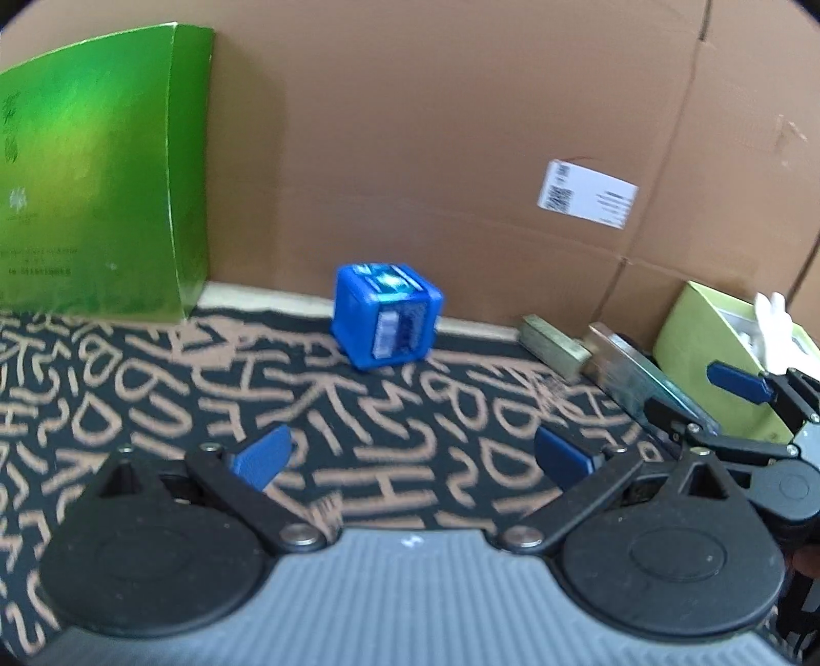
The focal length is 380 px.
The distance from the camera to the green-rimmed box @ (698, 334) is 28.3 centimeters.
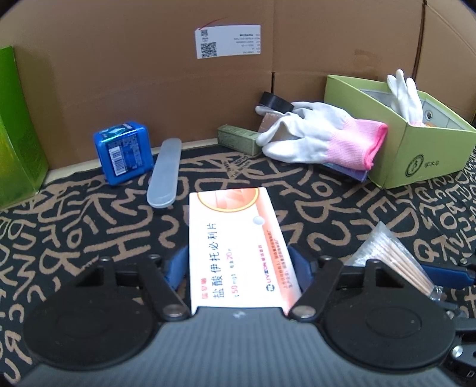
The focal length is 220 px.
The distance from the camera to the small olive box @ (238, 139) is 26.9 centimeters.
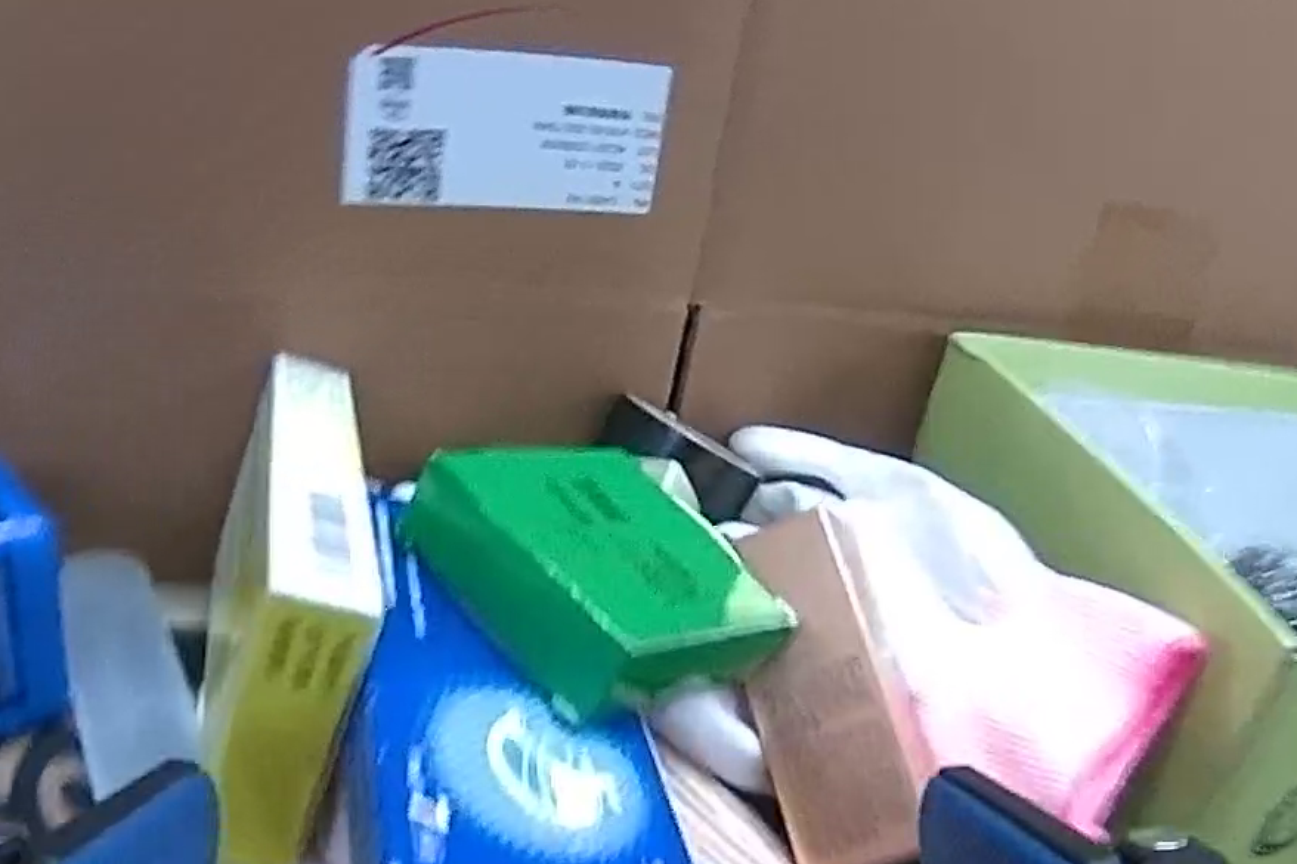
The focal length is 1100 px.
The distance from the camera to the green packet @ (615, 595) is 20.4 centimeters.
